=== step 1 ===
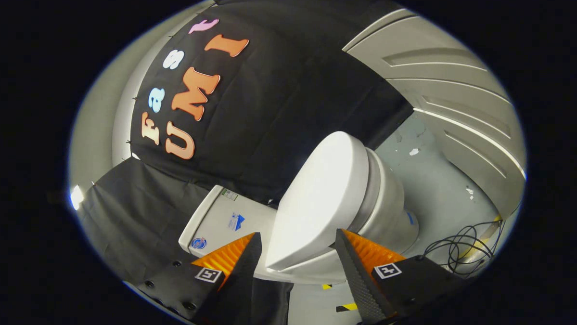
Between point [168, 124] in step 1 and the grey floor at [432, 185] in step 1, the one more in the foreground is the grey floor at [432, 185] in step 1.
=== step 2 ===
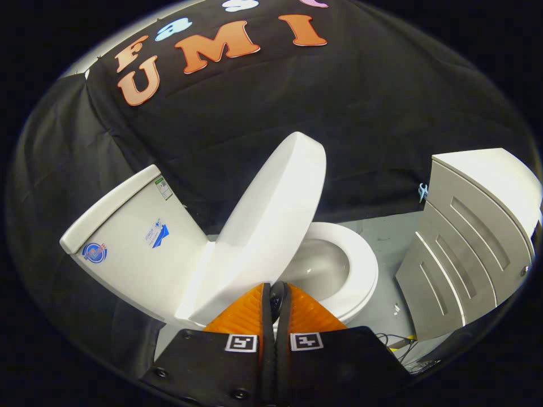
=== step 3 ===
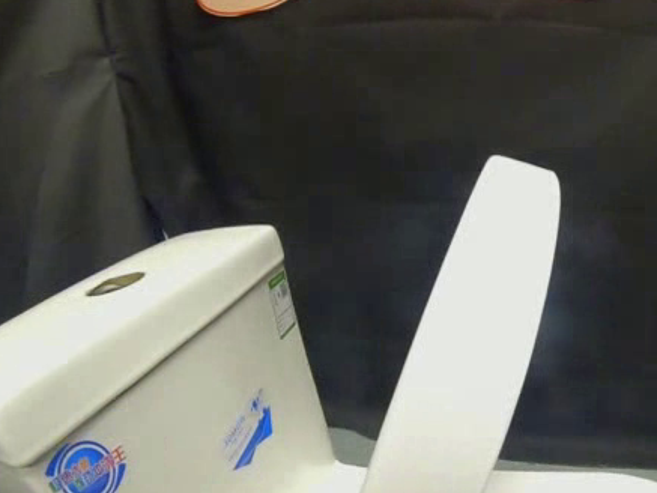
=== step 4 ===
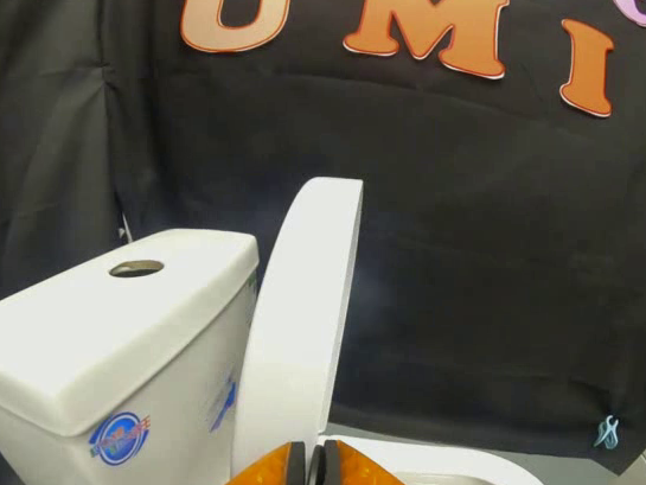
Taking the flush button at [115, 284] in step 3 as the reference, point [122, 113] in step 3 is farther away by 769 mm.
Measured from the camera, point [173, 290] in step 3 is 343 mm away.
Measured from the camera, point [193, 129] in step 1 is 1101 mm away.
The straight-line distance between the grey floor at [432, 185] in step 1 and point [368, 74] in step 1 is 816 mm.
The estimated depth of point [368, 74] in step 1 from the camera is 752 mm.
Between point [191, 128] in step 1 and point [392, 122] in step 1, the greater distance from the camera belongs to point [191, 128] in step 1.
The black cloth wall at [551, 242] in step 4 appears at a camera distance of 941 mm.
